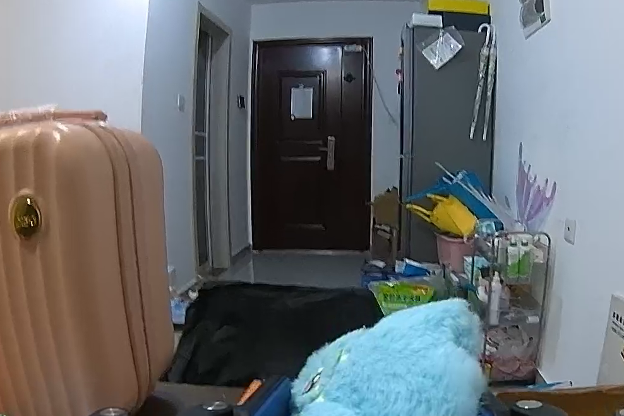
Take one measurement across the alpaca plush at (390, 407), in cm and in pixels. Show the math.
Physical span ≈ 5.1 cm
Endpoints: (291, 410), (478, 405)
Apparent span = √((478 − 291)² + (410 − 405)²) = 187 px
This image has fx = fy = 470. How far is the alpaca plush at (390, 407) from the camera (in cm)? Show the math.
Distance from the camera = focal length × physical span / apparent span = 470 × 5.1 / 187 = 12.8 cm
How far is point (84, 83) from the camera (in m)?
2.192
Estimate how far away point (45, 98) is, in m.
2.195
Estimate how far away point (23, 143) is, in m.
0.230
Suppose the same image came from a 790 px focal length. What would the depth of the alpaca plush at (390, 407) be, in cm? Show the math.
Distance from the camera = focal length × physical span / apparent span = 790 × 5.1 / 187 = 21.5 cm
